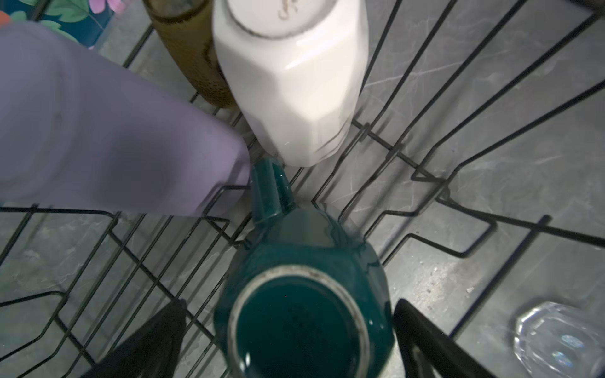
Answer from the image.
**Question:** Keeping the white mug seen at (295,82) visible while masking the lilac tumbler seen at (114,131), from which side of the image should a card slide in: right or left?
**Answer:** Left.

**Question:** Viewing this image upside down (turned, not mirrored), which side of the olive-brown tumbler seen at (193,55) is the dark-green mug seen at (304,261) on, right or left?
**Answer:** Left.

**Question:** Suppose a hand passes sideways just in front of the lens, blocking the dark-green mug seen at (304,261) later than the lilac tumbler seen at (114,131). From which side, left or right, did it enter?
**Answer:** Left.

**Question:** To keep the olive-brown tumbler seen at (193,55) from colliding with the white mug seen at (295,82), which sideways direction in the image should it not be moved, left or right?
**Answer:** Right.

